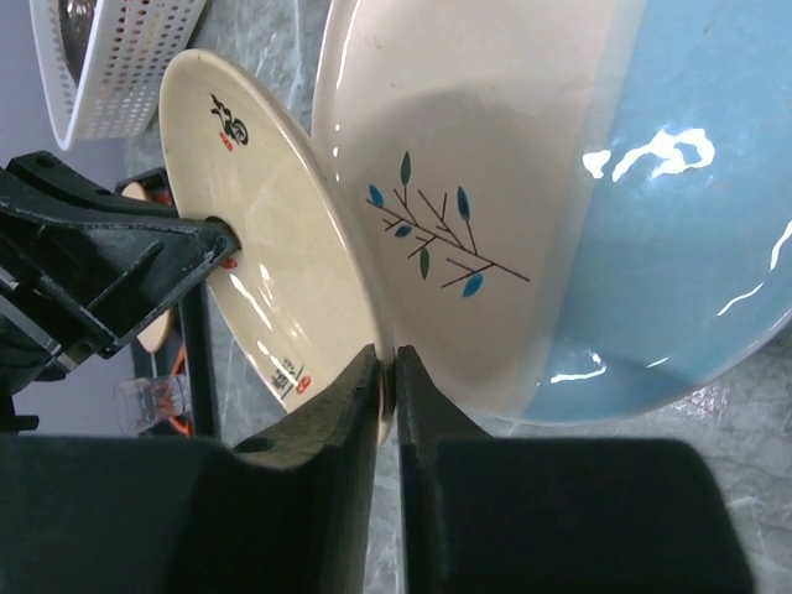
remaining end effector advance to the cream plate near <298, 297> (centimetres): 5
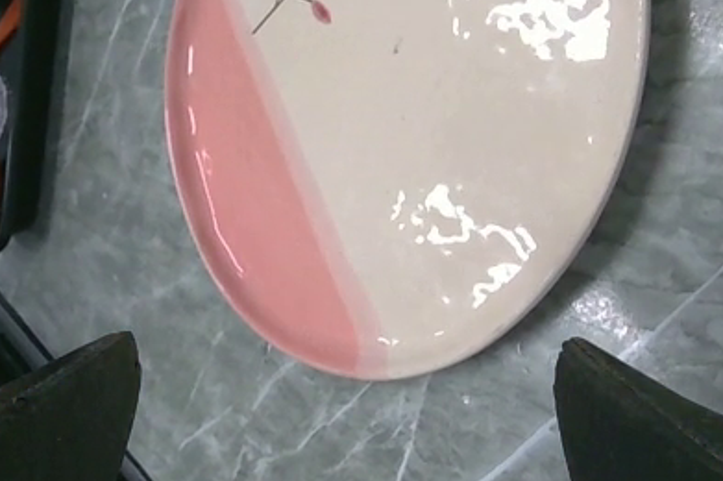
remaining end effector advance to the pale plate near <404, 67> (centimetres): 12
